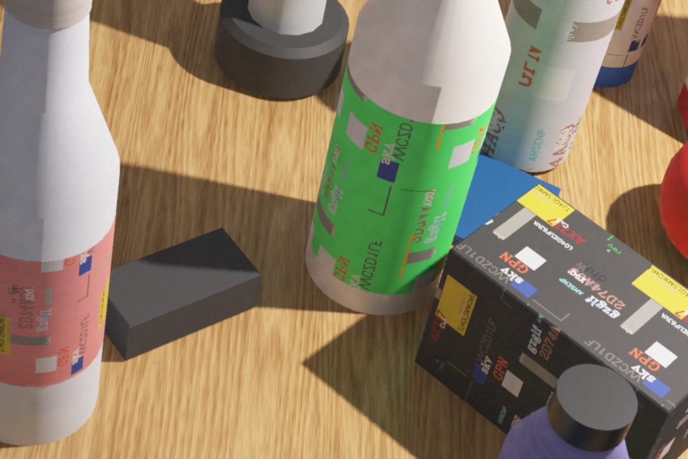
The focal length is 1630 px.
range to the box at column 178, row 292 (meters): 0.73
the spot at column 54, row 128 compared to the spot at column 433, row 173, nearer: spot at column 54, row 128
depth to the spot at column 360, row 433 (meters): 0.72
